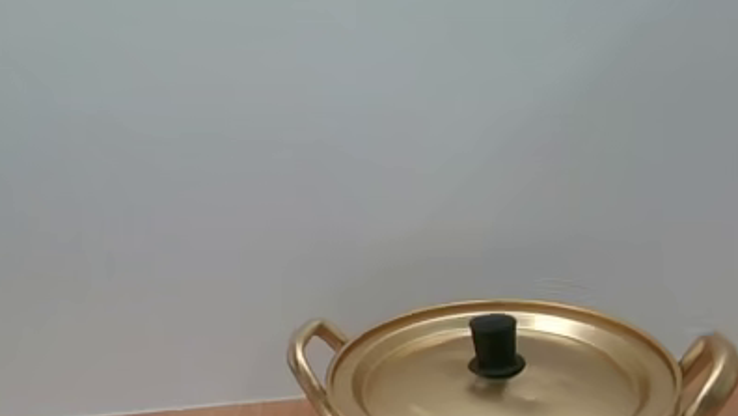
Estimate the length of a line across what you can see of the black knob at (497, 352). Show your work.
Real size ≈ 3.0 cm
Opposite edges: (497, 314), (497, 377)
Apparent size = 377 - 314 = 63 px
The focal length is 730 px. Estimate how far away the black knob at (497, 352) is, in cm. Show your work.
Distance = focal length · real size / apparent size = 730 · 3.0 / 63 = 34.8 cm
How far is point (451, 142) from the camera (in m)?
0.44
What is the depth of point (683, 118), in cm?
43.3
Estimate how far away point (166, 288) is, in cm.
48.2
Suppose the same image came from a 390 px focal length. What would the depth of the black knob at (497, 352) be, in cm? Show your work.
Distance = focal length · real size / apparent size = 390 · 3.0 / 63 = 18.6 cm
